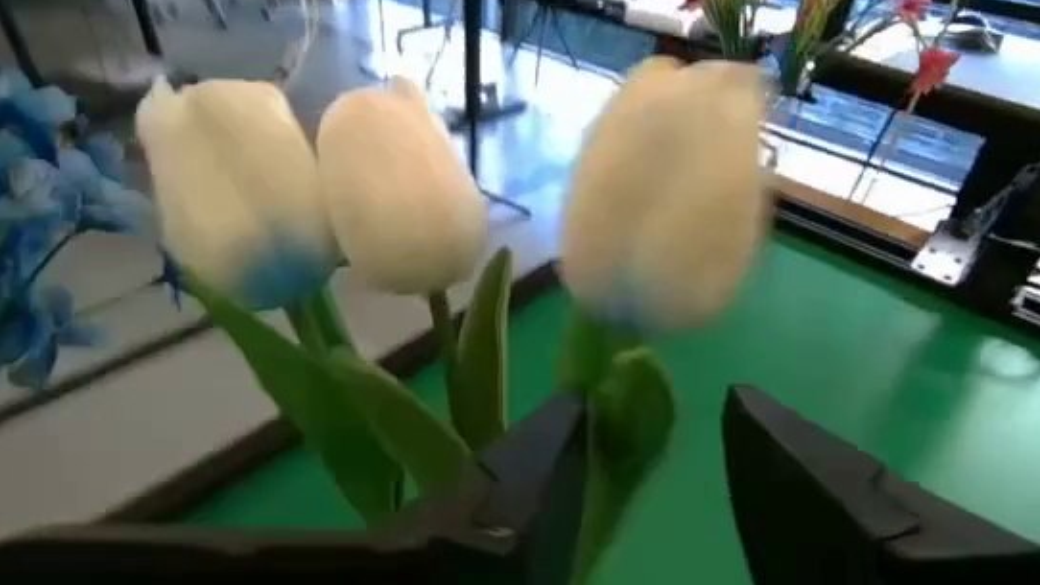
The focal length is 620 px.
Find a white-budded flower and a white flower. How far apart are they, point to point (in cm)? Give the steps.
White-budded flower: at (409, 210), depth ≈ 12.2 cm
White flower: at (225, 142), depth ≈ 11.4 cm
Difference across the image ≈ 3.4 cm
Depth difference = 12.2 - 11.4 = 0.8 cm
Straight-line distance = √(difference across the image² + depth difference²) = √(3.4² + 0.8²) = 3.5 cm
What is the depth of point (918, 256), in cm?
75.1
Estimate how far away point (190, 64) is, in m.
3.12
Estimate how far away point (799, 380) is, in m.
0.56
